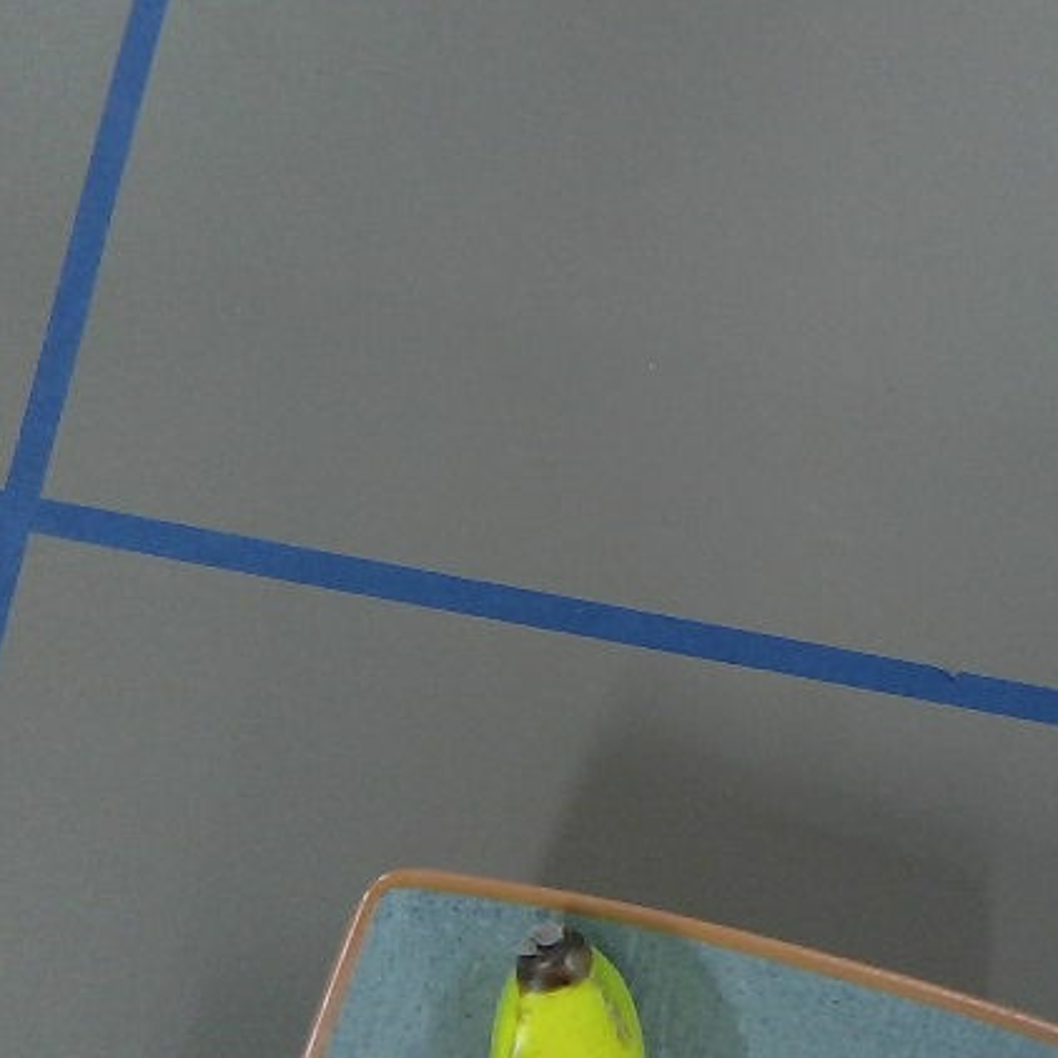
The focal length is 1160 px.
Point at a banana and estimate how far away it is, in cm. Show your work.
Location: (567, 1006)
Edge pixels: (505, 990), (628, 990)
Apparent size = 628 - 505 = 123 px
Real size ~ 2.7 cm
Distance = focal length * real size / apparent size = 1160 * 2.7 / 123 = 25.5 cm
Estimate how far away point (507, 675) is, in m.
0.335
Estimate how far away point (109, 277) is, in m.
0.343
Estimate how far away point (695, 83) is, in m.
0.356
